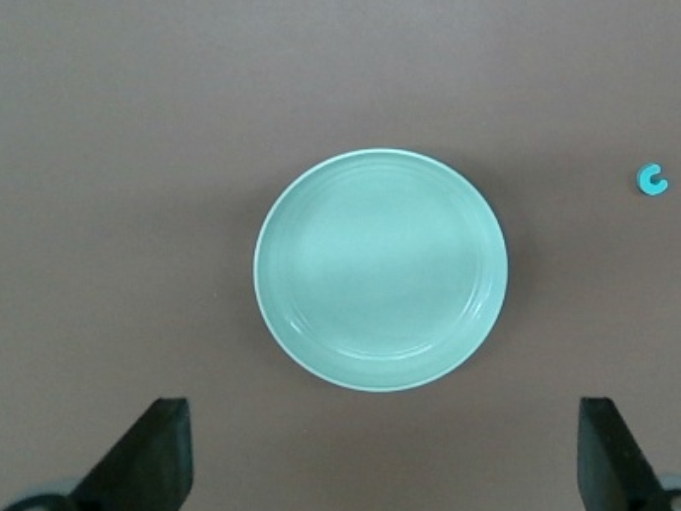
Q1. Forward distance along the approach axis, fingertips to the green plate located at (379, 262)?
A. 36.8 centimetres
B. 53.7 centimetres
A1. A

Q2. Does aligning the hand with the green plate located at (379, 262) involve moving right?
A. No
B. Yes
A2. A

